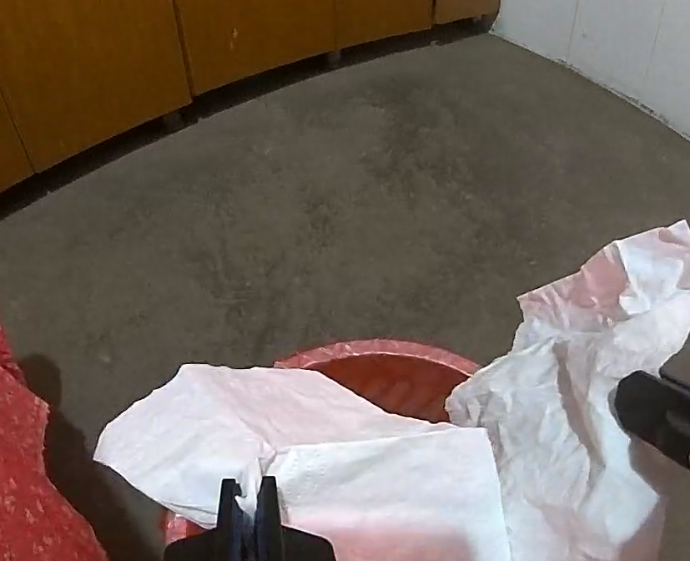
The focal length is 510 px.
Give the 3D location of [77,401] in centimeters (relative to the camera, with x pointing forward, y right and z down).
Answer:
(63.2, -37.1, 16.2)

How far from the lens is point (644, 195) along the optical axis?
40.50 inches

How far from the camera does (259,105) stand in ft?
3.834

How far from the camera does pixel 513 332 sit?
74.7 cm

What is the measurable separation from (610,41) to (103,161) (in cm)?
147.1

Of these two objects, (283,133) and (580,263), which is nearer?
(580,263)

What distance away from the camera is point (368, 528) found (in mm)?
133

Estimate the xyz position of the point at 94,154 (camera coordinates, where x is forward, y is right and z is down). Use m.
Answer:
(1.038, -0.544, -0.301)

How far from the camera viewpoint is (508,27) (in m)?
1.587

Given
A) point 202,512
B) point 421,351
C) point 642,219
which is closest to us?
point 202,512

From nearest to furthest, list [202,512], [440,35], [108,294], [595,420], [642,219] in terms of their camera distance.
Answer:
[202,512], [595,420], [108,294], [642,219], [440,35]

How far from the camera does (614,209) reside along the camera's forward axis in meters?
0.976

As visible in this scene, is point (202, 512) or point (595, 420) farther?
point (595, 420)

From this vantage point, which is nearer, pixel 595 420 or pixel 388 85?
pixel 595 420

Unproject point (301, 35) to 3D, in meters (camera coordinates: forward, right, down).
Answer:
(1.158, -0.081, -0.602)

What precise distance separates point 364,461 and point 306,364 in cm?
22.5

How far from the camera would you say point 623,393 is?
13.9 centimetres

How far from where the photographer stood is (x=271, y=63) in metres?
1.156

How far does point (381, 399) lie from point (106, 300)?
544 millimetres

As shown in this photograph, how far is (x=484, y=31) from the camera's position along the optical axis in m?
1.646

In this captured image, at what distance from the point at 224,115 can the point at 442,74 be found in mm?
614

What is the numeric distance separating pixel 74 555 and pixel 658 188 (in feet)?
4.259

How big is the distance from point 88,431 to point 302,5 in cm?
102.8
